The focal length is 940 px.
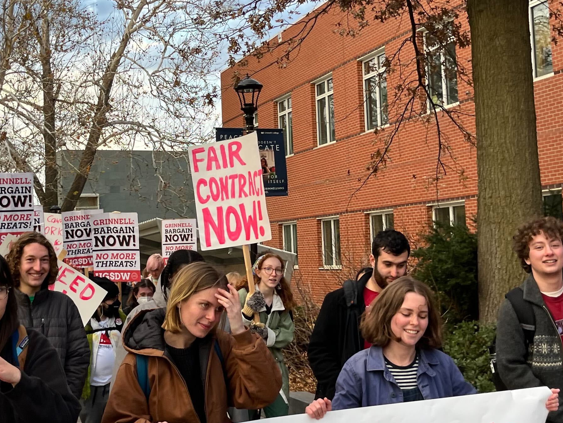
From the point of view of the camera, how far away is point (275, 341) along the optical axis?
7.20 m

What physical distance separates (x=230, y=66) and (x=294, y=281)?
632 centimetres

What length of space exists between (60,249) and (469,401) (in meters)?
7.97

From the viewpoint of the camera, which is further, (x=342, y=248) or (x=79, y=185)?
(x=342, y=248)

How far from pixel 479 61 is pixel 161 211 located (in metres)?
16.0

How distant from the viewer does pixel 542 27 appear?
18.7 meters

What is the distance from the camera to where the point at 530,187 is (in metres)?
9.85

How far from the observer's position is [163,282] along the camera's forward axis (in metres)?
5.99

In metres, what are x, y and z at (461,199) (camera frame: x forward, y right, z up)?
(21.70, 4.05, 0.29)

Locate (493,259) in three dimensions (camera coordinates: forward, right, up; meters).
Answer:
(9.91, 2.16, -0.49)

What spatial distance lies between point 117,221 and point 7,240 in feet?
4.59

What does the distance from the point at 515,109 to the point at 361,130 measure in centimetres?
1712

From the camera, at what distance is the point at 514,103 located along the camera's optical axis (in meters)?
9.91

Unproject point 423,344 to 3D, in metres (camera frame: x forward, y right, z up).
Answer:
(4.48, 0.66, -0.62)

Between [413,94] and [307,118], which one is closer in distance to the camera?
[413,94]

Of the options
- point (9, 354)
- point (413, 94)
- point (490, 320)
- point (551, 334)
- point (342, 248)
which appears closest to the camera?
point (9, 354)

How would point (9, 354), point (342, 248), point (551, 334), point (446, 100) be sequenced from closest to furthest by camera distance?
1. point (9, 354)
2. point (551, 334)
3. point (446, 100)
4. point (342, 248)

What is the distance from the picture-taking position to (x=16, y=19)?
22944 mm

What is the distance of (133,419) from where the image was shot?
378 cm

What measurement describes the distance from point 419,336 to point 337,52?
24.4 m

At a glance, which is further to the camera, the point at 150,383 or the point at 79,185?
the point at 79,185

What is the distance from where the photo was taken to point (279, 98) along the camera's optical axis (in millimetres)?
33089

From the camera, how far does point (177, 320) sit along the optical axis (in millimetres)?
3899
